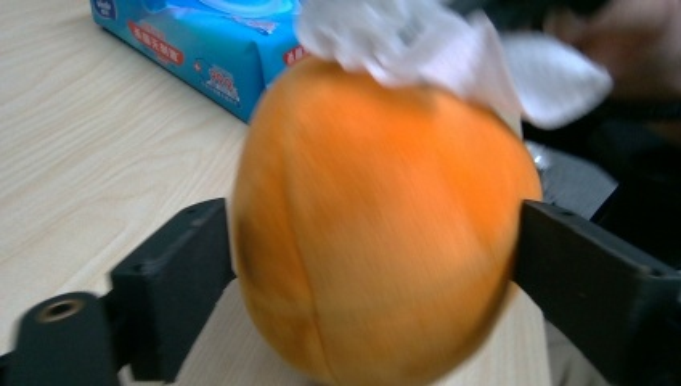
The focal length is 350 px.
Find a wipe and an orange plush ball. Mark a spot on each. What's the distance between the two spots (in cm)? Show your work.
Wipe: at (405, 41), depth ~ 9.7 cm
Orange plush ball: at (386, 179), depth ~ 8.8 cm
Difference in the image plane ~ 4.0 cm
Depth difference = 9.7 - 8.8 = 0.9 cm
Distance = sqrt(difference in the image plane**2 + depth difference**2) = sqrt(4.0**2 + 0.9**2) = 4.1 cm
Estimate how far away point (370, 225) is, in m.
0.087
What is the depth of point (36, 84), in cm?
23.5
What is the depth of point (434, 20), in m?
0.096
